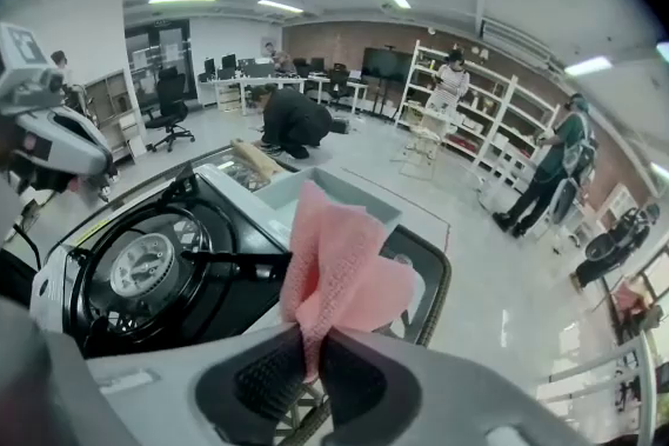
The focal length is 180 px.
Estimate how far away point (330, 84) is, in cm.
351.7
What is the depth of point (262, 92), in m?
1.356
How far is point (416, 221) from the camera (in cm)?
137.7
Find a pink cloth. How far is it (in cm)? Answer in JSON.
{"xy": [339, 281], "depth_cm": 9.8}
